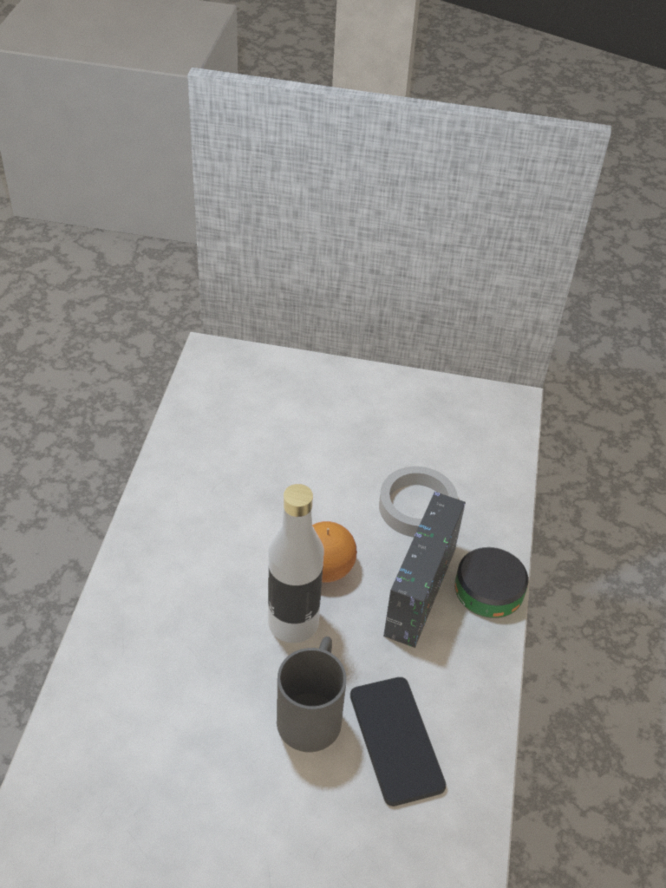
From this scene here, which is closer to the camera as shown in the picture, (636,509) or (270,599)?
(270,599)

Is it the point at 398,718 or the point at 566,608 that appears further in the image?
the point at 566,608

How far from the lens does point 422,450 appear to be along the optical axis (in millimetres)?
1458

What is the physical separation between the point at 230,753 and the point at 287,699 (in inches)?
4.39

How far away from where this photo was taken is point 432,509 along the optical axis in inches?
49.84

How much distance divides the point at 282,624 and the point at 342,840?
0.807 ft

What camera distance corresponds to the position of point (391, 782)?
44.31 inches

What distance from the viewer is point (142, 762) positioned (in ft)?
3.73

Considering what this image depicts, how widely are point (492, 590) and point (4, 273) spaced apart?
2.10m

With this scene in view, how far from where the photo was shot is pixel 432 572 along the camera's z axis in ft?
3.95

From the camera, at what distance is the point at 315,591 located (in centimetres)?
118.6

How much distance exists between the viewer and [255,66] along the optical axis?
3769mm

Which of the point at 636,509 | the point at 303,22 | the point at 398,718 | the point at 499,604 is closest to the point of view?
the point at 398,718

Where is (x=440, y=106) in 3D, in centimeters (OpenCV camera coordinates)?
(13.7, -43.1, 137.2)

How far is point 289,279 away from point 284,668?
0.68 metres

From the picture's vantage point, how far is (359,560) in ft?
4.36

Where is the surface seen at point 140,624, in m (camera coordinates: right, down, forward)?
(-0.223, 0.210, 1.251)
